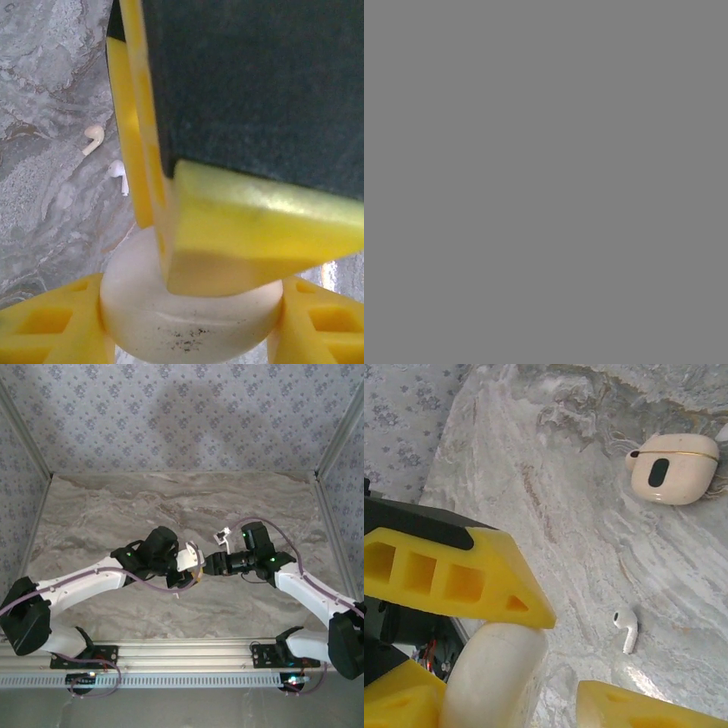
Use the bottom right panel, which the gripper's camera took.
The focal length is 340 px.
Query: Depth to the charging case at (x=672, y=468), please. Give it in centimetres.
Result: 21.3
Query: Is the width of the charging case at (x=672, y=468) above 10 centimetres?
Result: Nope
